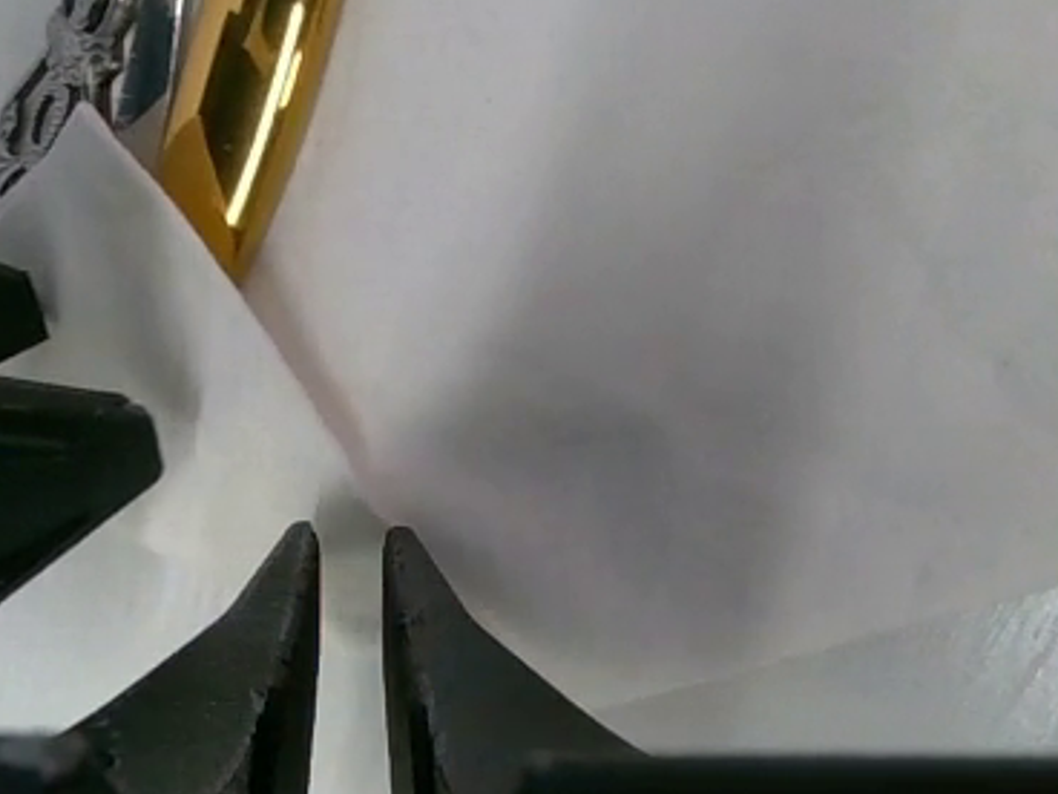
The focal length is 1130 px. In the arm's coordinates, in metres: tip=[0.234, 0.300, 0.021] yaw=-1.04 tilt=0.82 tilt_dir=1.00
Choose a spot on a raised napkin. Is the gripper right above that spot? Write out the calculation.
Raised napkin: at (794, 197)
Spot straight below the gripper: (366, 550)
Gap right in the picture ≈ 0.052 m
Gap up in the picture ≈ 0.047 m
Picture right, in the arm's axes = (cos(yaw), sin(yaw)) = (cos(-1.04), sin(-1.04)) = (0.506, -0.862)
Picture up, in the arm's axes = (-sin(yaw), cos(yaw)) = (0.862, 0.506)
Move = gap right * picture right + gap up * picture up = 0.052 * (0.506, -0.862) + 0.047 * (0.862, 0.506) = (0.067, -0.021) m
Goal = tip + move = (0.234, 0.300) + (0.067, -0.021) = (0.301, 0.279) m
Distance to move = sqrt(0.067^2 + (-0.021)^2) = 0.070 m
Lined up (within 0.02 m)? 0.070 >= 0.02, so no
